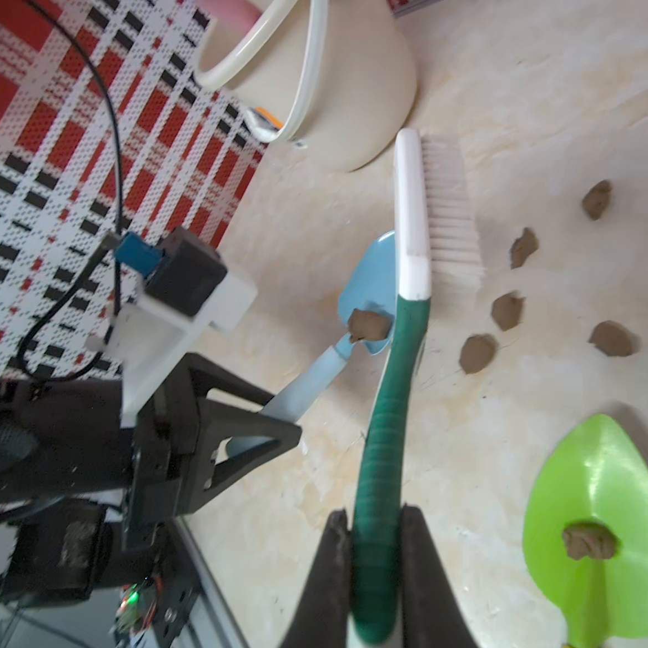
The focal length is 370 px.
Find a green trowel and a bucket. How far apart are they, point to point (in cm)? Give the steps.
Green trowel: at (596, 519), depth ~ 21.2 cm
Bucket: at (318, 73), depth ~ 34.6 cm
Offset in the image plane ~ 36.8 cm
Depth offset = 34.6 - 21.2 = 13.4 cm
Straight-line distance = sqrt(offset in the image plane**2 + depth offset**2) = sqrt(36.8**2 + 13.4**2) = 39.2 cm
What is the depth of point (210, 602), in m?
0.374
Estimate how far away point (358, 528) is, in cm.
8.2
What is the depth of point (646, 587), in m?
0.188
